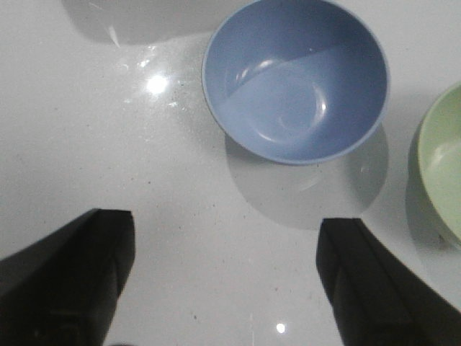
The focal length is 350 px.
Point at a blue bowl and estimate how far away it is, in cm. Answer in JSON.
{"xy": [295, 77], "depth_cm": 31.3}
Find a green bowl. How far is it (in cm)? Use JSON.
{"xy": [439, 140], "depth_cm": 28.8}
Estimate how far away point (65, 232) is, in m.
0.092
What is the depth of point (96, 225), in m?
0.099
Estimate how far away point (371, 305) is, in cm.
7.3
